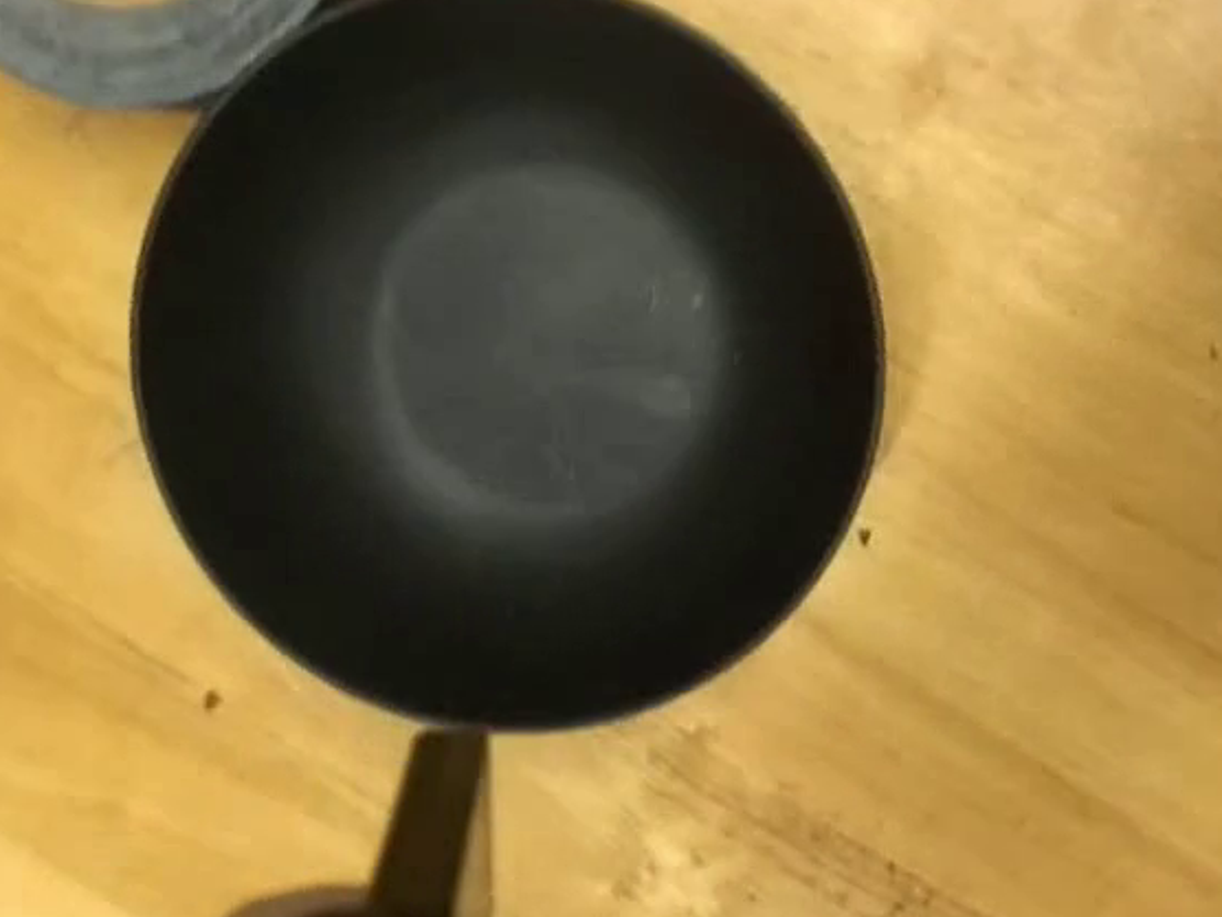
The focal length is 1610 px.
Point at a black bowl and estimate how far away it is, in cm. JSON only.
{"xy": [508, 346], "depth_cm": 41.6}
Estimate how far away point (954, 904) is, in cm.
43.5
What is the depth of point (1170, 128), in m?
0.378
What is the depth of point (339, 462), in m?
0.417
